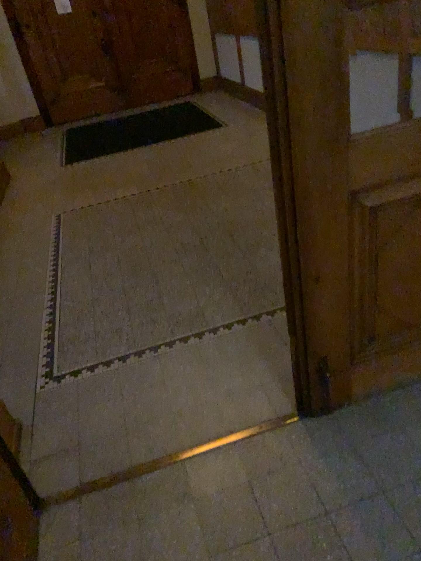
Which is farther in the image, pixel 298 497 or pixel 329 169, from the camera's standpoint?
pixel 298 497

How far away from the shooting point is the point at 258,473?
1.65 metres

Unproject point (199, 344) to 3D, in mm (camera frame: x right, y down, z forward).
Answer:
(-50, 351, 2340)

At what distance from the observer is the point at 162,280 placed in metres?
2.90

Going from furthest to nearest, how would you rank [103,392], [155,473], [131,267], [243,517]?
1. [131,267]
2. [103,392]
3. [155,473]
4. [243,517]

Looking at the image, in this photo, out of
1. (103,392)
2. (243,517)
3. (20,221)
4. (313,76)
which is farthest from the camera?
(20,221)

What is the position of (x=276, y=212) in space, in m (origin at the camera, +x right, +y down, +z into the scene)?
(0.20, -0.19, 1.40)

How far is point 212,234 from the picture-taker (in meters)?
3.33

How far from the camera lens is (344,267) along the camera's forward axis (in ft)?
4.98

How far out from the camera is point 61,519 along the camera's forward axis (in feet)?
5.35

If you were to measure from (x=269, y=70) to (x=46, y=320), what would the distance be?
2073 mm

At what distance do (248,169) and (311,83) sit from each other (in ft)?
10.4

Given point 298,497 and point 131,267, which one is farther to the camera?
point 131,267

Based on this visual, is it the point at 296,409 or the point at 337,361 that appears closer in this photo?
the point at 337,361

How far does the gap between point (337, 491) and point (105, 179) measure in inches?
159

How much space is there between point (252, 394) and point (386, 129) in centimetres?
117

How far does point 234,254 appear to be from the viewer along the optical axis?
9.94 ft

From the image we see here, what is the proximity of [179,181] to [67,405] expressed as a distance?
107 inches

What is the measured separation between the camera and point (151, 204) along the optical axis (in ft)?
13.3

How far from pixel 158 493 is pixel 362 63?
3506 mm

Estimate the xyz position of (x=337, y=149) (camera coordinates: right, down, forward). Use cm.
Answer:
(36, -35, 131)

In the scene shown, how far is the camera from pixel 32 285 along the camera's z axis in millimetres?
3139

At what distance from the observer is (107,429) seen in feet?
6.40
